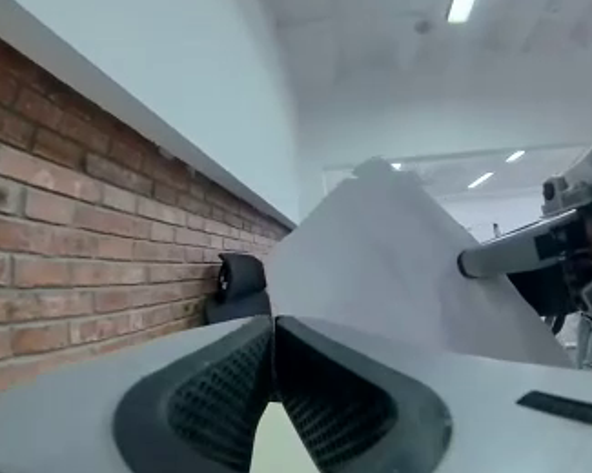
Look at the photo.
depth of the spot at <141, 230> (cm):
65.6
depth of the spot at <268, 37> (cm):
166.3
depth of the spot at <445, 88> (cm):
258.0
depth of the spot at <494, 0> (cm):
165.9
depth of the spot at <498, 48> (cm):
232.7
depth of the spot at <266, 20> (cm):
164.3
